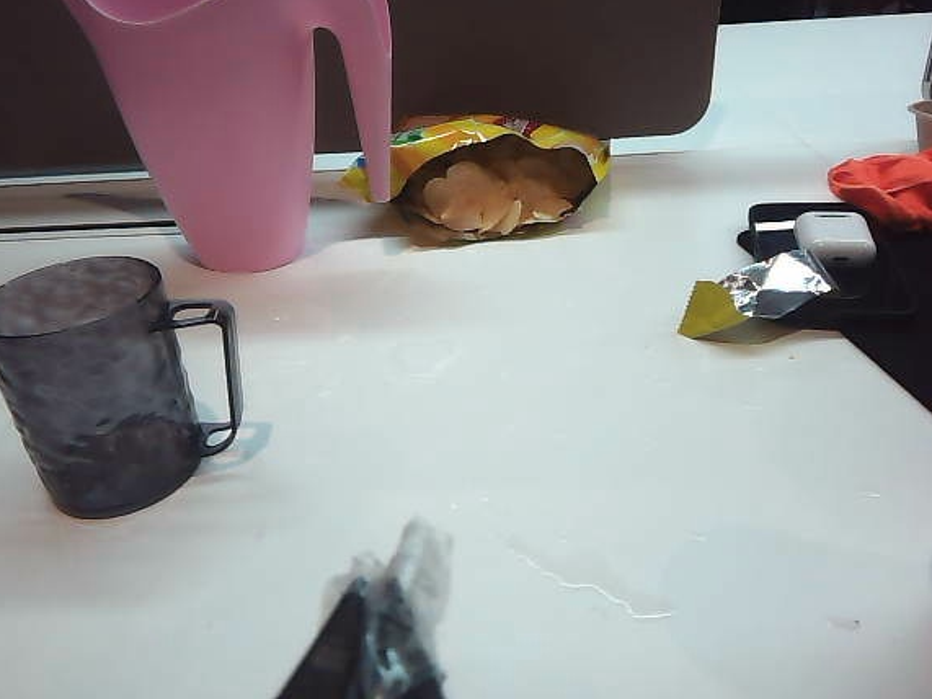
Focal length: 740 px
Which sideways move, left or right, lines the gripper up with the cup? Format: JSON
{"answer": "left"}
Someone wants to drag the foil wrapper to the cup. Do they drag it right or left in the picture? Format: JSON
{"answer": "left"}
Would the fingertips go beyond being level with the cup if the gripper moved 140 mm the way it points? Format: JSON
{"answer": false}
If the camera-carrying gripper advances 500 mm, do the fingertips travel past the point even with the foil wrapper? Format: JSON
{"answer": true}
